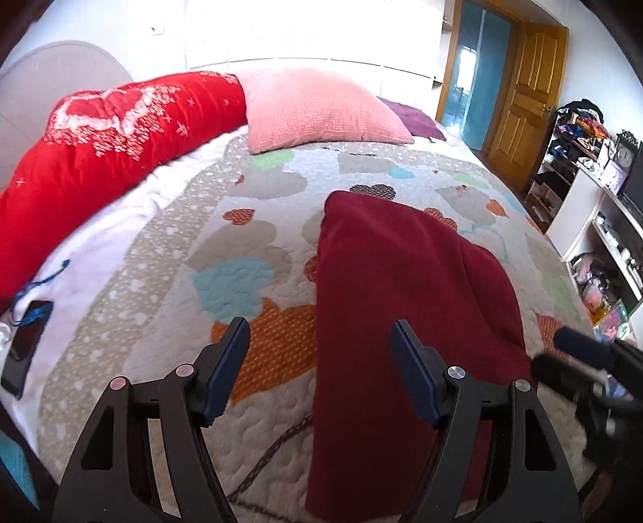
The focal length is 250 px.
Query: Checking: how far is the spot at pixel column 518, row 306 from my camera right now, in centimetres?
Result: It's about 16.5 centimetres away.
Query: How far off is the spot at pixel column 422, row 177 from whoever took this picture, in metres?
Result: Roughly 0.445 metres.
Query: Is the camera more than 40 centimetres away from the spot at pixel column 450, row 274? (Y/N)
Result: N
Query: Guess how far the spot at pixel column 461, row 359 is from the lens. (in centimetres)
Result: About 13.6 centimetres from the camera.
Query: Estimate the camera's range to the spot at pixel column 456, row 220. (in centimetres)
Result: About 35.5 centimetres.
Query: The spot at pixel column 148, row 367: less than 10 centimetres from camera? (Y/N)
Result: N
